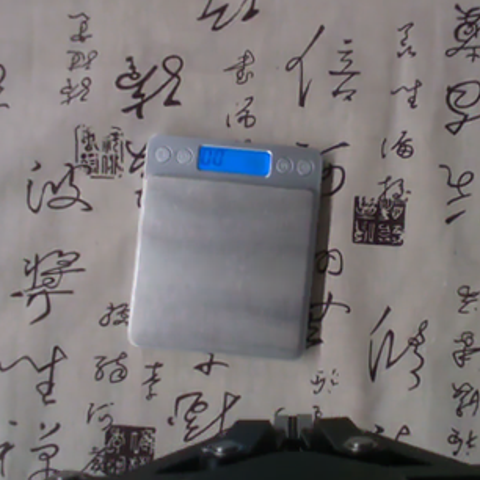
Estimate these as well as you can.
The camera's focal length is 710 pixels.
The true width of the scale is 10.2cm.
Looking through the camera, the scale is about 41.0cm away.
